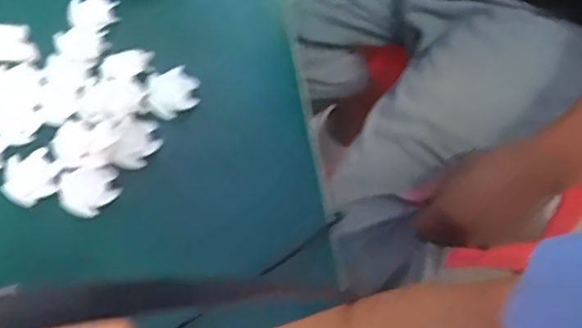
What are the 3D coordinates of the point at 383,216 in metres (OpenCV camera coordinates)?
(0.089, 0.050, 0.597)

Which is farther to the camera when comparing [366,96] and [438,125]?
[366,96]

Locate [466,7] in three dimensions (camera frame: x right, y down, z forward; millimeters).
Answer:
(188, -168, 661)

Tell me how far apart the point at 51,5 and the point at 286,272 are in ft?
1.135

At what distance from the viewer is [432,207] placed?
0.549 metres

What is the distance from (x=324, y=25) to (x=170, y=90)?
352mm

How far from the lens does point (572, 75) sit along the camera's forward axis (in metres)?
0.598

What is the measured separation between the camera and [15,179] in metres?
0.460

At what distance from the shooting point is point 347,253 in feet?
2.113

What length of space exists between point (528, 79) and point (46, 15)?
46.5cm

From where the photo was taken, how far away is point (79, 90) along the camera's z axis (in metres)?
0.493

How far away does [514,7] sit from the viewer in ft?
2.024

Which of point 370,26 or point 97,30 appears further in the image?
point 370,26

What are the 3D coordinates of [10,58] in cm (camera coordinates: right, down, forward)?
(-22.8, -8.5, 50.0)

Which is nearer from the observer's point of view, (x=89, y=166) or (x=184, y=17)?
(x=89, y=166)

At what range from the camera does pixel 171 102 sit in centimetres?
48.9

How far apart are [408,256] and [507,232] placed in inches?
5.09

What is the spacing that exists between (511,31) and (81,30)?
413 millimetres

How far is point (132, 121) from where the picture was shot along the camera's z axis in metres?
0.479

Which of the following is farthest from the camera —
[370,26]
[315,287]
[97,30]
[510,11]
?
[370,26]

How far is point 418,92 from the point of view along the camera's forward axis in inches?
26.01

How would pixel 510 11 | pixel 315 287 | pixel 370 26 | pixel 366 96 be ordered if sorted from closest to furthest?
pixel 315 287, pixel 510 11, pixel 370 26, pixel 366 96

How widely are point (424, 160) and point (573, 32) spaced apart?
18.7 centimetres
